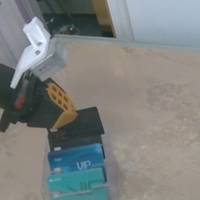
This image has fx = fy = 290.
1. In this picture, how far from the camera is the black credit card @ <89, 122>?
The camera is 44.9cm from the black credit card @ <89, 122>.
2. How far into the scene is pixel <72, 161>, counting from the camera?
About 42.7cm.
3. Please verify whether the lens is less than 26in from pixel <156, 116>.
Yep.
